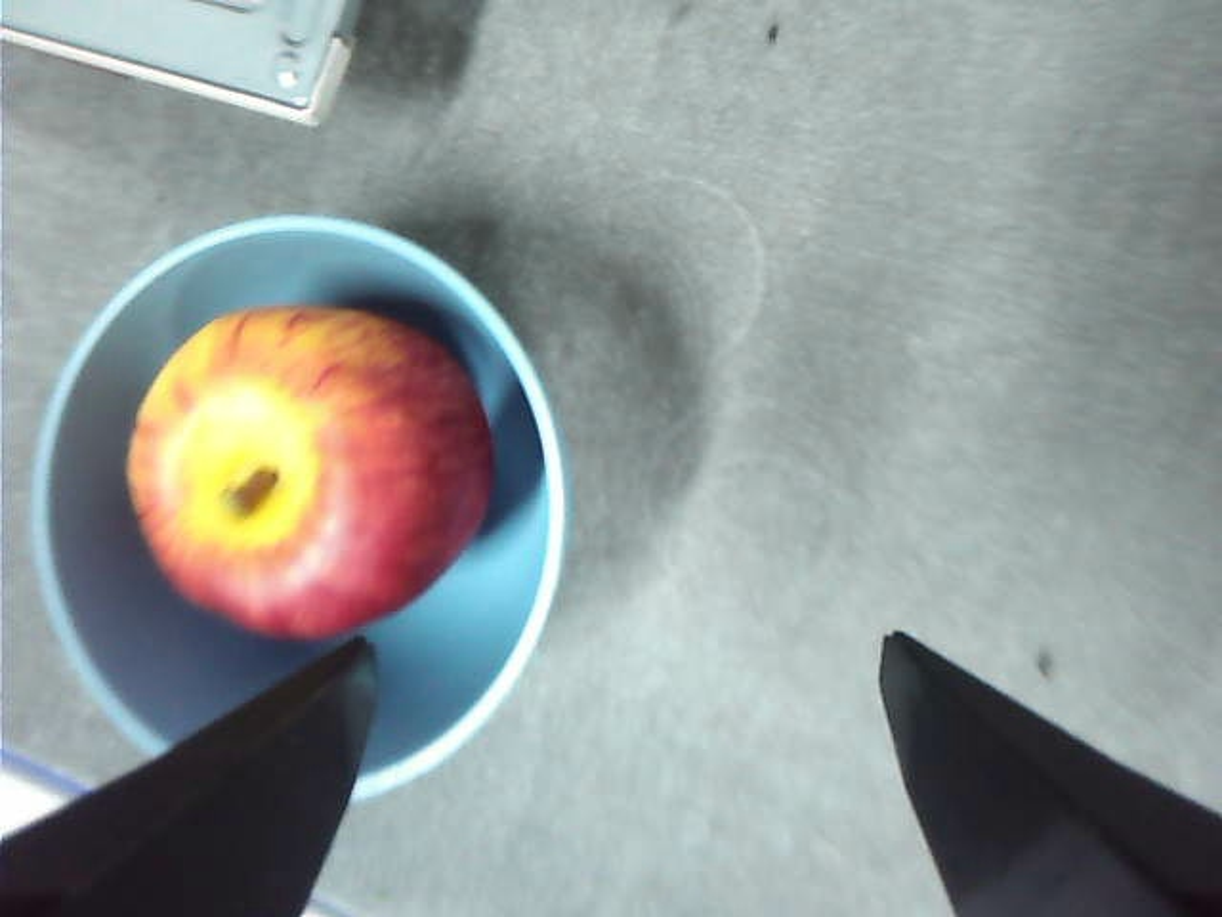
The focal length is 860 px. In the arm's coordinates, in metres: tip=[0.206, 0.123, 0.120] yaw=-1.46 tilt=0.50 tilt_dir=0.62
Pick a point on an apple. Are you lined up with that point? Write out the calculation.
Apple: at (312, 449)
Where the gripper would land: (725, 595)
Gap right in the image: about -0.071 m
Gap up in the image: about 0.032 m
Image right, in the arm's axes = (cos(yaw), sin(yaw)) = (cos(-1.46), sin(-1.46)) = (0.111, -0.994)
Image up, in the arm's axes = (-sin(yaw), cos(yaw)) = (0.994, 0.111)
Move = gap right * image right + gap up * image up = -0.071 * (0.111, -0.994) + 0.032 * (0.994, 0.111) = (0.024, 0.074) m
Goal = tip + move = (0.206, 0.123) + (0.024, 0.074) = (0.230, 0.197) m
Distance to move = sqrt(0.024^2 + 0.074^2) = 0.078 m
Lined up (within 0.02 m)? 0.078 >= 0.02, so no
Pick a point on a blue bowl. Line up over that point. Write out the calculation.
Blue bowl: at (159, 660)
Where the gripper would land: (725, 595)
Gap right in the image: about -0.121 m
Gap up in the image: about -0.015 m
Image right, in the arm's axes = (cos(yaw), sin(yaw)) = (cos(-1.46), sin(-1.46)) = (0.111, -0.994)
Image up, in the arm's axes = (-sin(yaw), cos(yaw)) = (0.994, 0.111)
Move = gap right * image right + gap up * image up = -0.121 * (0.111, -0.994) + (-0.015) * (0.994, 0.111) = (-0.028, 0.119) m
Goal = tip + move = (0.206, 0.123) + (-0.028, 0.119) = (0.178, 0.242) m
Distance to move = sqrt((-0.028)^2 + 0.119^2) = 0.122 m
Lined up before moving (within 0.02 m)? 0.122 >= 0.02, so no
